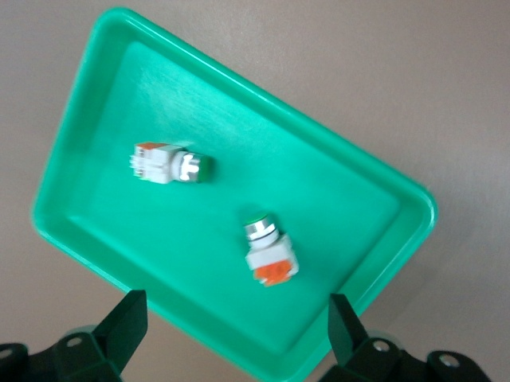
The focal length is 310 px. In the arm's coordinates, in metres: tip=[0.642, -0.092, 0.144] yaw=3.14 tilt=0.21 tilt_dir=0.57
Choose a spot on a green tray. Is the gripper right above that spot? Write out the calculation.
Green tray: pixel (169, 240)
Spot straight below the gripper: (270, 235)
Gap right in the image: about -0.113 m
Gap up in the image: about -0.019 m
Image right, in the arm's axes = (cos(yaw), sin(yaw)) = (cos(3.14), sin(3.14)) = (-1.000, 0.002)
Image up, in the arm's axes = (-sin(yaw), cos(yaw)) = (-0.002, -1.000)
Move = gap right * image right + gap up * image up = -0.113 * (-1.000, 0.002) + (-0.019) * (-0.002, -1.000) = (0.113, 0.019) m
New position = tip + move = (0.642, -0.092) + (0.113, 0.019) = (0.755, -0.073) m
Distance to move = sqrt(0.113^2 + 0.019^2) = 0.115 m
Lined up (within 0.02 m)? 0.115 >= 0.02, so no
